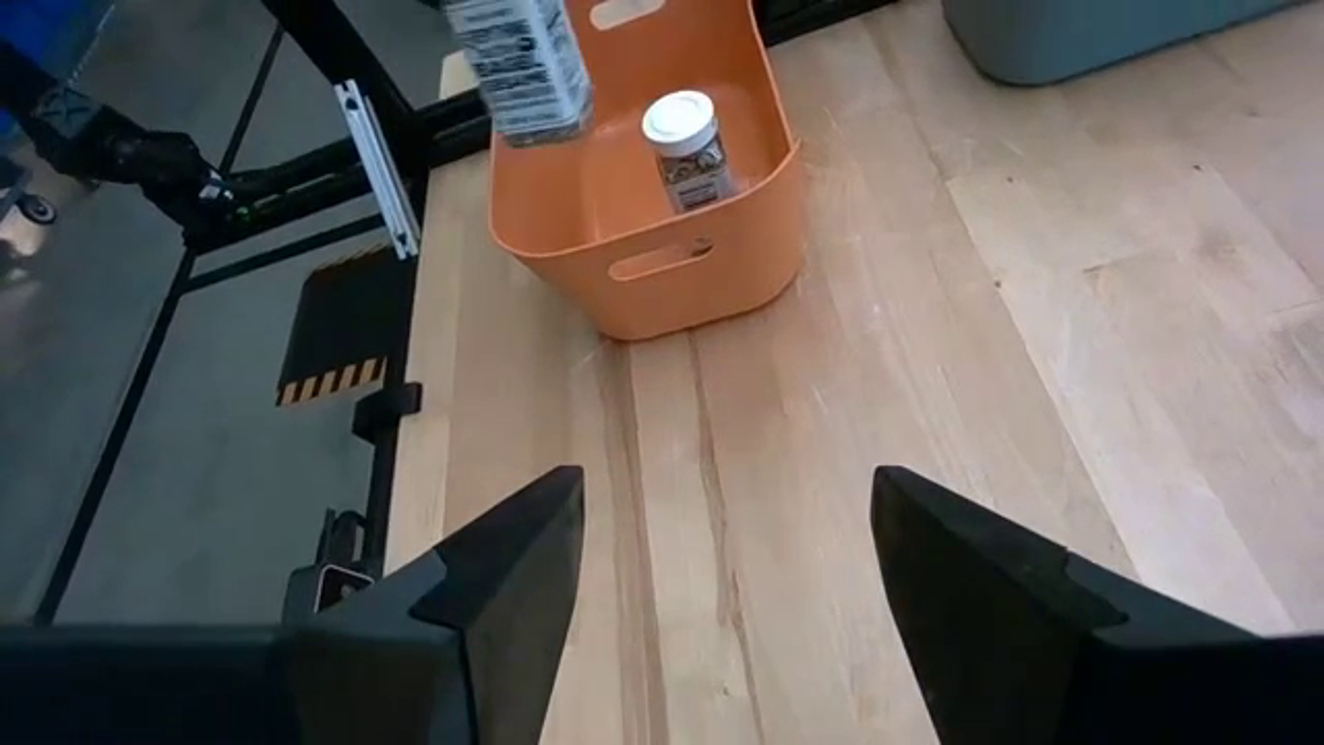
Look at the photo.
<question>Toward the orange bin @ x=714, y=276, how far does the white lid @ x=677, y=116 need to go in each camera direction: left/right, up/down, forward/back?</question>
<answer>2.2 centimeters to the right, 9.6 centimeters down and 0.3 centimeters back</answer>
<question>Is the white lid more than 1.8 centimeters in width?</question>
<answer>yes</answer>
